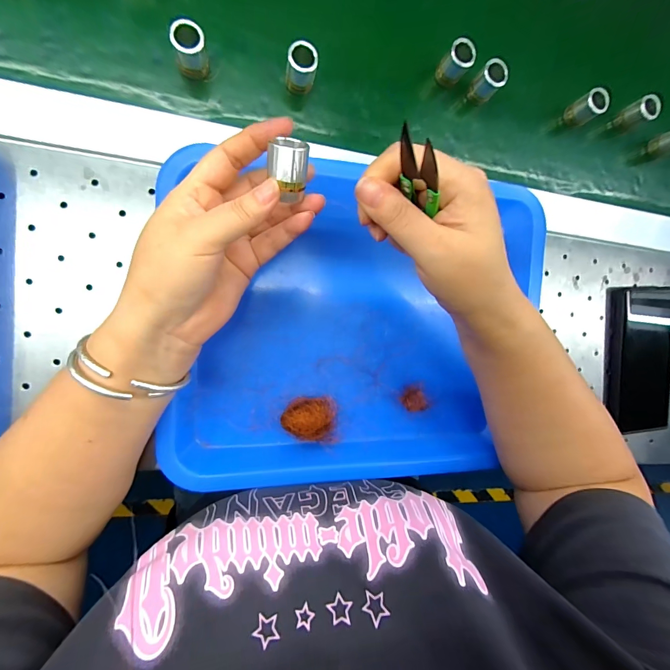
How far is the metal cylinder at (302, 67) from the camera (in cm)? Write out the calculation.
Edges: (304, 40), (299, 94)
Actual size ≈ 4.4 cm
Apparent size = sqrt((304 - 299)^2 + (94 - 40)^2) = 54 px
Focal length ≈ 350 px
Distance = focal length * actual size / apparent size = 350 * 4.4 / 54 = 28.5 cm
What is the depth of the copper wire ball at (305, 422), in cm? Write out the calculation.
Edges: (280, 419), (336, 419)
Actual size ≈ 4.8 cm
Apparent size = 336 - 280 = 56 px
Distance = focal length * actual size / apparent size = 350 * 4.8 / 56 = 30.0 cm
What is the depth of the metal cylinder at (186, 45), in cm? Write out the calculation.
Edges: (181, 18), (197, 80)
Actual size ≈ 4.8 cm
Apparent size = sqrt((197 - 181)^2 + (80 - 18)^2) = 64 px
Distance = focal length * actual size / apparent size = 350 * 4.8 / 64 = 26.2 cm
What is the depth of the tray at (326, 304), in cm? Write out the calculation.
Edges: (155, 445), (494, 447)
Actual size ≈ 29.8 cm
Apparent size = sqrt((494 - 155)^2 + (447 - 445)^2) = 339 px
Distance = focal length * actual size / apparent size = 350 * 29.8 / 339 = 30.8 cm
